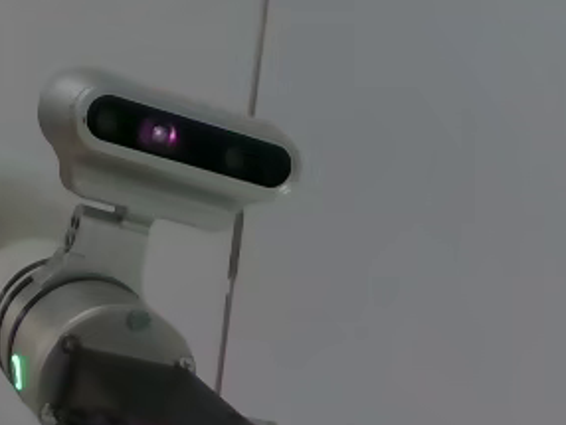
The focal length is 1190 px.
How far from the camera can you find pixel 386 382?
2.586 ft

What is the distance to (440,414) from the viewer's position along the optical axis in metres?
0.797

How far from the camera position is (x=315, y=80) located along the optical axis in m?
0.747

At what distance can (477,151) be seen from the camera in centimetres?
76.9

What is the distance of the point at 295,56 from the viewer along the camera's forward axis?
743 mm

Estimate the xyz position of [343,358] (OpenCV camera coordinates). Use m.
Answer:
(0.039, 0.095, 0.782)

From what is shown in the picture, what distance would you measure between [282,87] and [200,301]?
5.70 inches

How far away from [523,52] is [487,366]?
0.203m

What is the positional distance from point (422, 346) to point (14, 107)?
30.3cm

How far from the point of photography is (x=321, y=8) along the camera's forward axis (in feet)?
2.428

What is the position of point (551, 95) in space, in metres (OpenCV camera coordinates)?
(0.165, -0.072, 0.769)

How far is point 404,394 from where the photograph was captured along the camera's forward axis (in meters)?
0.791

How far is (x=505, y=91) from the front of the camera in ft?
2.508

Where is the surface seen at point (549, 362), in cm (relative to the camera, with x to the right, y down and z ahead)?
(17.2, 9.8, 79.9)

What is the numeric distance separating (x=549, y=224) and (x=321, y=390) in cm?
18.0

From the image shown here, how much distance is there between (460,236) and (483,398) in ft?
0.362

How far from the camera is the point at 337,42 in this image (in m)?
0.745
